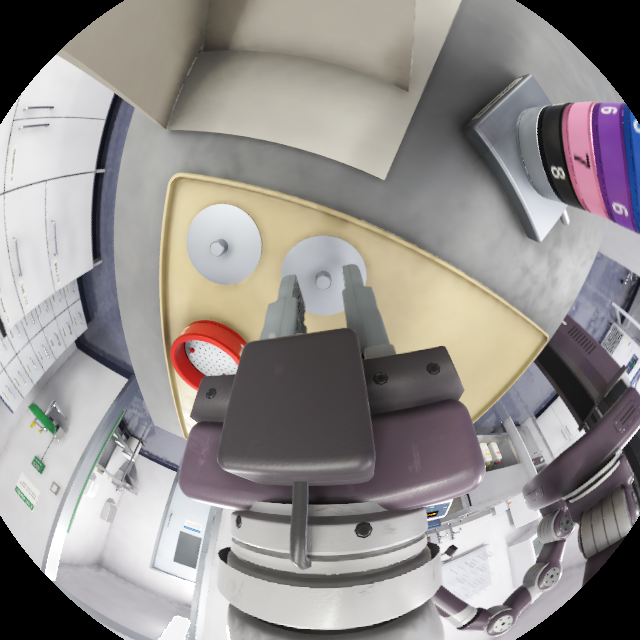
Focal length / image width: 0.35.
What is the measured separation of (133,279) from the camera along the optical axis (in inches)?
7.44

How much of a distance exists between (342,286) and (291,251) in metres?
0.05

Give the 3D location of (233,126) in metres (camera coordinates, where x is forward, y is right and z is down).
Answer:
(0.118, -0.066, -0.147)

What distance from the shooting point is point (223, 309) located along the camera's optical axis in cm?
20.3

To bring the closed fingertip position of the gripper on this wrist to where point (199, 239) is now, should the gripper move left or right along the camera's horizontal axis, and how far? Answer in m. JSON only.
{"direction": "left", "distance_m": 0.104}

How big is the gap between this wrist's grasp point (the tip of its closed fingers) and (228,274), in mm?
87

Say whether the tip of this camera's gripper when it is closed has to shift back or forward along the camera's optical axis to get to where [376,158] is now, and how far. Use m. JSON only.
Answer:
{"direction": "back", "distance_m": 0.023}

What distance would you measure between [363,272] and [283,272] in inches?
2.58

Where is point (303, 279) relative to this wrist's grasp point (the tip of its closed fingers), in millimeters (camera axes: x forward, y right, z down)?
(28, -15, -10)

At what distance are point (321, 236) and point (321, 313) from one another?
0.07 metres

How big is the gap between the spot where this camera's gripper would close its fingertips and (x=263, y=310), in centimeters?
7.2

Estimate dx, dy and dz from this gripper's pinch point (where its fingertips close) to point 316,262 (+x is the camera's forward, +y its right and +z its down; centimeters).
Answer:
(2.0, -0.5, -2.2)

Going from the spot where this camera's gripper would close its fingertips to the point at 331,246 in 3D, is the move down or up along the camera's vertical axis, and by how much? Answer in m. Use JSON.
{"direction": "up", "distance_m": 0.033}

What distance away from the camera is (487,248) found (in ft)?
0.54

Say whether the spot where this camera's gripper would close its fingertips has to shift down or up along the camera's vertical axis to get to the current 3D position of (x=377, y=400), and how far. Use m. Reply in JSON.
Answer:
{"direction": "down", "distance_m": 0.047}

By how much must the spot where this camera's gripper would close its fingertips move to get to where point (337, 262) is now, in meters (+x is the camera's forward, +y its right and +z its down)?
(0.019, 0.012, -0.022)

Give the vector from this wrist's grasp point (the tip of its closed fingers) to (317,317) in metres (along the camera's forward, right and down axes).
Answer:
(0.049, -0.004, 0.021)

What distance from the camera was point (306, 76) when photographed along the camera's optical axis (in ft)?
0.32

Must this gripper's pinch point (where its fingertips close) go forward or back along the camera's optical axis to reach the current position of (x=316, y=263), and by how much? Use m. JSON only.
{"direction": "forward", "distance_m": 0.020}

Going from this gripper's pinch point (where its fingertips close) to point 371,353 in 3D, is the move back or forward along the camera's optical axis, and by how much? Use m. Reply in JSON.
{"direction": "back", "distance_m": 0.071}
